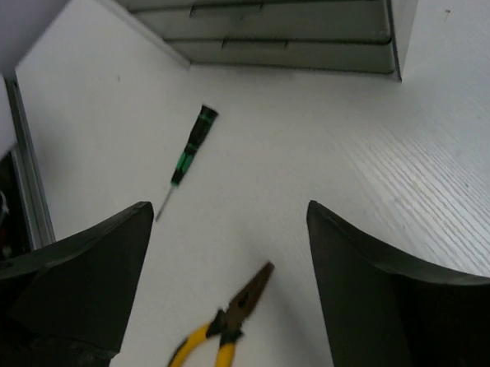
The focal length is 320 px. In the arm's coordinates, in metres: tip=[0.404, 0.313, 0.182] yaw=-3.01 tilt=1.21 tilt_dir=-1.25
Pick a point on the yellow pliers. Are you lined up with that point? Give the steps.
Yellow pliers: at (225, 326)
Spot straight below the gripper: (317, 238)
Offset right in the picture ≈ -0.089 m
Offset up in the picture ≈ -0.079 m
Picture right, in the arm's axes = (cos(yaw), sin(yaw)) = (cos(-3.01), sin(-3.01)) = (-0.991, -0.131)
Picture up, in the arm's axes = (-sin(yaw), cos(yaw)) = (0.131, -0.991)
Move = offset right * picture right + offset up * picture up = -0.089 * (-0.991, -0.131) + (-0.079) * (0.131, -0.991) = (0.078, 0.090) m
Target = tip + move = (0.404, 0.313) + (0.078, 0.090) = (0.482, 0.403) m
Length of the move = sqrt(0.078^2 + 0.090^2) = 0.119 m
Lined up (within 0.02 m)? 0.119 >= 0.02, so no
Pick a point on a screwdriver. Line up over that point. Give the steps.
Screwdriver: at (207, 116)
Spot straight below the gripper: (317, 238)
Offset right in the picture ≈ -0.113 m
Offset up in the picture ≈ 0.137 m
Picture right, in the arm's axes = (cos(yaw), sin(yaw)) = (cos(-3.01), sin(-3.01)) = (-0.991, -0.131)
Picture up, in the arm's axes = (-sin(yaw), cos(yaw)) = (0.131, -0.991)
Move = offset right * picture right + offset up * picture up = -0.113 * (-0.991, -0.131) + 0.137 * (0.131, -0.991) = (0.130, -0.121) m
Target = tip + move = (0.404, 0.313) + (0.130, -0.121) = (0.534, 0.192) m
Length of the move = sqrt(0.130^2 + (-0.121)^2) = 0.178 m
Lined up before moving (within 0.02 m)? 0.178 >= 0.02, so no
